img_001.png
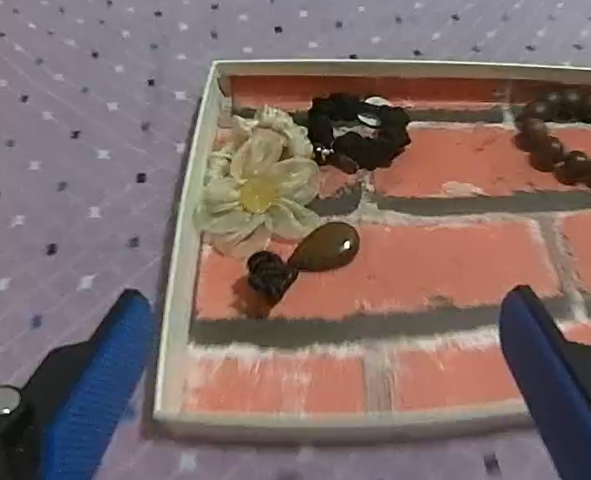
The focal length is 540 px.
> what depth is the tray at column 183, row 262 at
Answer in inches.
Approx. 10.1 inches
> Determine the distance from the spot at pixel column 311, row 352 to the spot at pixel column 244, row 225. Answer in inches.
Approx. 3.1 inches
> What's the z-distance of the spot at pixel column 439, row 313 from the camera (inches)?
Approx. 10.5 inches
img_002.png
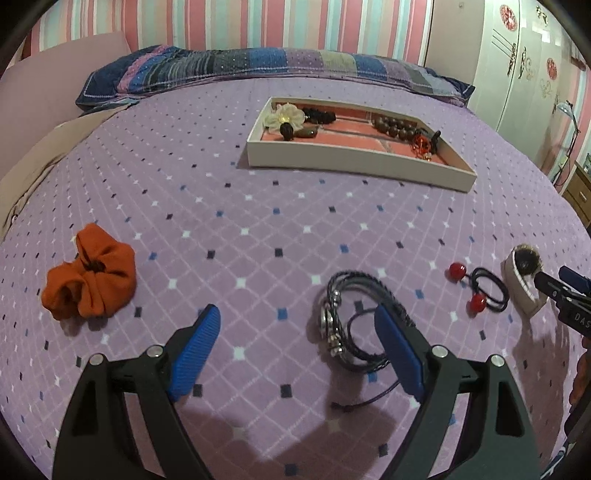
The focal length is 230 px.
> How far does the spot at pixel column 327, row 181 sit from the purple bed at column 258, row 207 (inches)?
Approx. 3.5 inches
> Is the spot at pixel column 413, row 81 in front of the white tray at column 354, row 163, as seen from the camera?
No
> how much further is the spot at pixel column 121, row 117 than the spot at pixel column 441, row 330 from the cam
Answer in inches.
Approx. 14.5 inches
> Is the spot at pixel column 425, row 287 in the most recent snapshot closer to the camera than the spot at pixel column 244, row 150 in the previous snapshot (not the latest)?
Yes
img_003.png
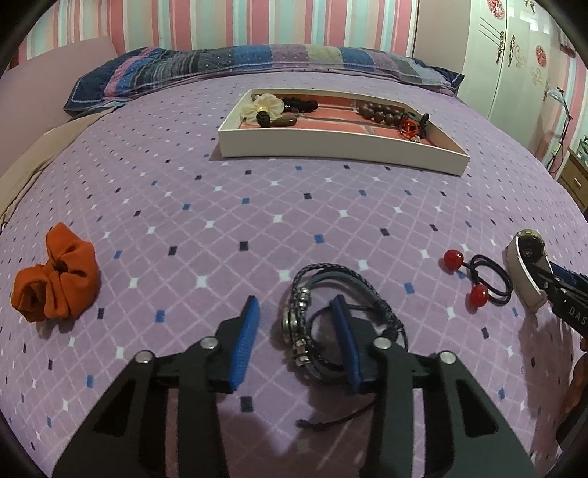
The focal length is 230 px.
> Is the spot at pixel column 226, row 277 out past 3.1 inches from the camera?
Yes
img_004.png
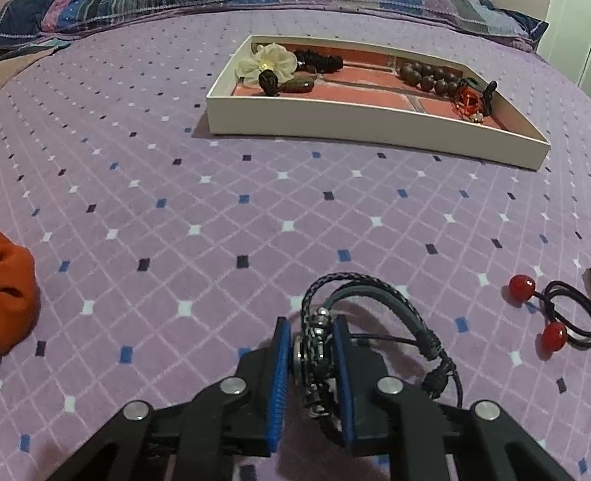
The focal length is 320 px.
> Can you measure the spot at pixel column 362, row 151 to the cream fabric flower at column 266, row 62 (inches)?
Approx. 7.0 inches
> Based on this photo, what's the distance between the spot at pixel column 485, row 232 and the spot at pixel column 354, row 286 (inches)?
Approx. 4.7 inches
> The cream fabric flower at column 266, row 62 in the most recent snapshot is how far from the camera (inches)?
Approx. 12.8 inches
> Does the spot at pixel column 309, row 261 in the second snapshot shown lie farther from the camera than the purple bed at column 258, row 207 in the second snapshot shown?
No
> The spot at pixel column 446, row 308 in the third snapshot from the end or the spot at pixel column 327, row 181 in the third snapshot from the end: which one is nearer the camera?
The spot at pixel column 446, row 308 in the third snapshot from the end
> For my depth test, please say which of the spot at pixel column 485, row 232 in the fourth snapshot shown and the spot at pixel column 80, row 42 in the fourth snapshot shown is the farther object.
The spot at pixel column 80, row 42 in the fourth snapshot shown
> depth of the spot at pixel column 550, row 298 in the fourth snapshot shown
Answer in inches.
Approx. 5.9 inches
